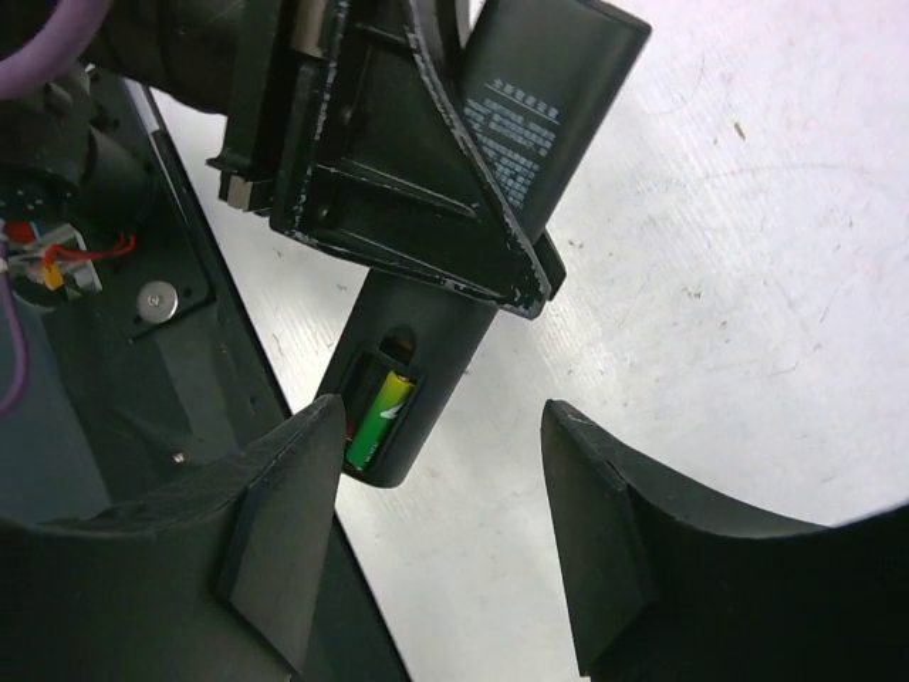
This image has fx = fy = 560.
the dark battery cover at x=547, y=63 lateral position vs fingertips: right: 2.9 centimetres
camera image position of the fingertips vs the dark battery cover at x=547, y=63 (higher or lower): lower
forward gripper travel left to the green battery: 2.9 centimetres
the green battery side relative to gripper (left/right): left
